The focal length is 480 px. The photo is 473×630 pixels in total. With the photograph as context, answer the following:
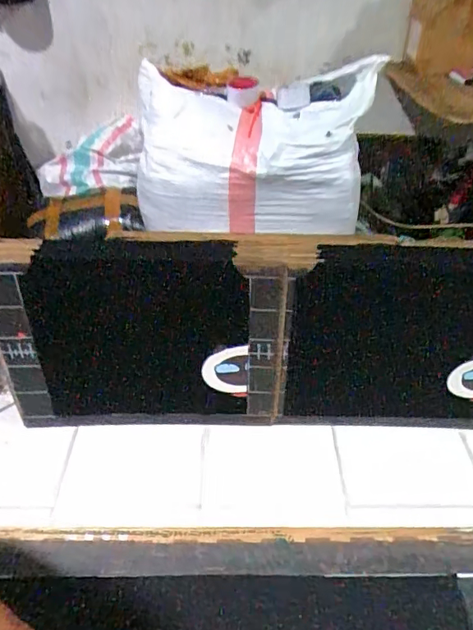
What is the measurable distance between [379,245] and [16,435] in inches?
51.38

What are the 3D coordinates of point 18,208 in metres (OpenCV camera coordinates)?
(-0.694, -0.338, 1.527)

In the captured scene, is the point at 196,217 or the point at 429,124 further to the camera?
the point at 429,124

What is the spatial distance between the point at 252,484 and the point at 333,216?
0.928m

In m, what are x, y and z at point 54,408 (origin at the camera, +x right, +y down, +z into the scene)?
(-0.568, 0.294, 1.499)

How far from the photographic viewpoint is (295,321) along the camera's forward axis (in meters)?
1.313

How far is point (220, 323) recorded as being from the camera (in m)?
1.361

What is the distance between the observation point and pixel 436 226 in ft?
5.341

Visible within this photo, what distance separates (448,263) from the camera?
3.975 ft

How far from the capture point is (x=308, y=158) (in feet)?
3.745

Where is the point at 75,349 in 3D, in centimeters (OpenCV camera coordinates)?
(-47.7, 10.1, 141.8)

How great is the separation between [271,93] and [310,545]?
104.2cm

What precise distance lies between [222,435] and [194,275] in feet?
1.867

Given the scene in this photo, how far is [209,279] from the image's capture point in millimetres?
1294

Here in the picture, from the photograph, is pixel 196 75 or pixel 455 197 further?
pixel 455 197

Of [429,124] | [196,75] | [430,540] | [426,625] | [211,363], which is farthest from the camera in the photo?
[429,124]

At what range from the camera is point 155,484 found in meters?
1.639

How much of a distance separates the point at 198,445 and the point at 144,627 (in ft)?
3.729

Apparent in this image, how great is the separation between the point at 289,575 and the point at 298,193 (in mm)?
926

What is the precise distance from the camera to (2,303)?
130.5cm

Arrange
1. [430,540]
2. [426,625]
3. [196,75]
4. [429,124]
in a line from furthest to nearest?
1. [429,124]
2. [196,75]
3. [430,540]
4. [426,625]

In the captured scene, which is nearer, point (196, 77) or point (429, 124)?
point (196, 77)

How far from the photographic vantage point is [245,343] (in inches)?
53.94
